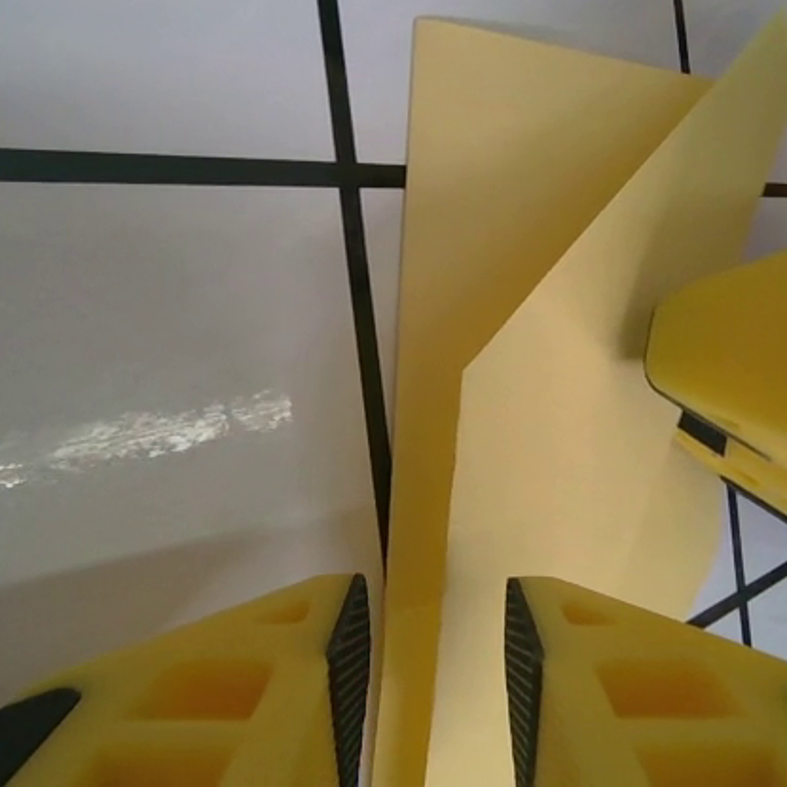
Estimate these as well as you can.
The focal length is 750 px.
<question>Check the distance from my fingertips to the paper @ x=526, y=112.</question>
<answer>9.4 cm</answer>
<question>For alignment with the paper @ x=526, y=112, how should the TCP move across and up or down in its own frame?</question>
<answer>right 1.7 cm and up 4.7 cm</answer>
